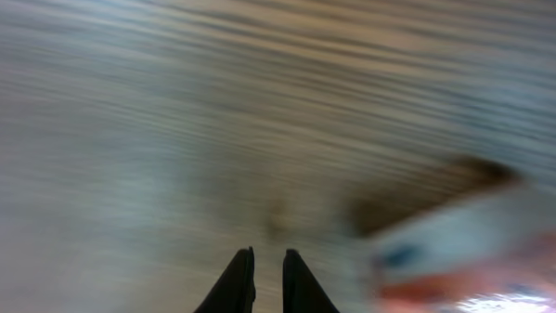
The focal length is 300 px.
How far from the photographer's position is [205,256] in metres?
0.11

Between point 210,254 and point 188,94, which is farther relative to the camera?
point 210,254

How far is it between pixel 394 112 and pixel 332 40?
0.087 feet

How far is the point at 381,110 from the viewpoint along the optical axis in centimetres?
8.4

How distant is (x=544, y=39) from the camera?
2.94 inches

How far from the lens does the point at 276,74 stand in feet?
0.27

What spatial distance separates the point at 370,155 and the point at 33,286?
0.14 metres

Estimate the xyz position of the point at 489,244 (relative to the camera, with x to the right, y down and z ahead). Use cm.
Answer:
(7.0, 2.9, 10.1)

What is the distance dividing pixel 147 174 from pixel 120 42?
41 mm

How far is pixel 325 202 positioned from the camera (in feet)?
0.32

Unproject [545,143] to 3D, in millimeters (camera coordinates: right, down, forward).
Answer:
(75, -4, 86)

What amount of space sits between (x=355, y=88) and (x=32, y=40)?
91mm

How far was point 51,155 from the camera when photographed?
3.78 inches

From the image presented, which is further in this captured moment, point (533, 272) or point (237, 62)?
point (533, 272)

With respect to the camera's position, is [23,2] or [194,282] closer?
[23,2]

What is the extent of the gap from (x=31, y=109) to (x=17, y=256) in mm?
67

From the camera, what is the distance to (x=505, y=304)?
0.11m

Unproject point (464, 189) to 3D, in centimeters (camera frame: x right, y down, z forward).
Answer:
(5.7, 1.0, 9.3)

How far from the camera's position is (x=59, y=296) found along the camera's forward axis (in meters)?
0.12

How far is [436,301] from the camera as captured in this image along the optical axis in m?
0.11

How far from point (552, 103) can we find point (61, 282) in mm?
180
